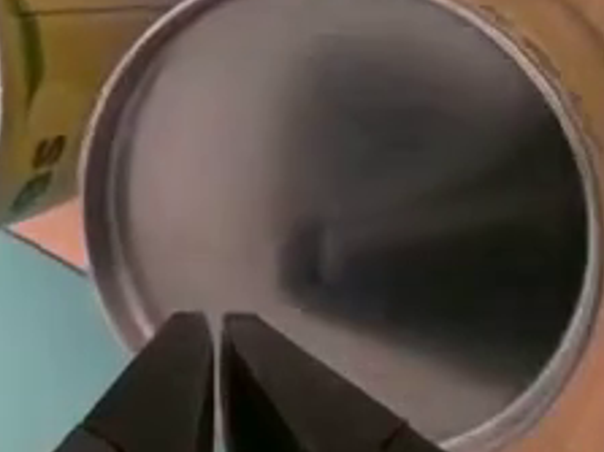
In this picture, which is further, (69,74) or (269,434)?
(69,74)

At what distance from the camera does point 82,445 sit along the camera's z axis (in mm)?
69

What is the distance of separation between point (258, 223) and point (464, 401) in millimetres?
38

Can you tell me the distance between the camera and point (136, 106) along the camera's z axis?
128 mm

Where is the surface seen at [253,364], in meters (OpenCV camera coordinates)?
(-0.005, 0.014, 0.089)

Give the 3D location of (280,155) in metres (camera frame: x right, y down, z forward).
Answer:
(-0.004, -0.010, 0.131)

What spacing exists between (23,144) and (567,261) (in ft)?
0.264

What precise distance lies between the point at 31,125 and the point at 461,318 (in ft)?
0.231

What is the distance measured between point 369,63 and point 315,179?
0.019 meters

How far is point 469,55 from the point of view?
12.3 cm

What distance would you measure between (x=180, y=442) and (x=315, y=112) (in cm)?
6.8

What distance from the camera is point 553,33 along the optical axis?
16.5 cm

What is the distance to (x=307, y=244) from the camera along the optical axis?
0.134m

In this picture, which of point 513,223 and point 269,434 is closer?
point 269,434

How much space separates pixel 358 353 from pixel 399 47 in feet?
0.147

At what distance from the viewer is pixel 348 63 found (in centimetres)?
12.6

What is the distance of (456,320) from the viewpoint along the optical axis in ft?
0.433

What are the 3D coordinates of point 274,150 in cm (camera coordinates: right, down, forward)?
(-0.4, -1.1, 13.1)

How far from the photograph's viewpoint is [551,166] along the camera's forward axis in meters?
0.125

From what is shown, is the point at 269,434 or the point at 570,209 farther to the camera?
the point at 570,209

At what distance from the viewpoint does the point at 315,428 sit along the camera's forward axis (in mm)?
75
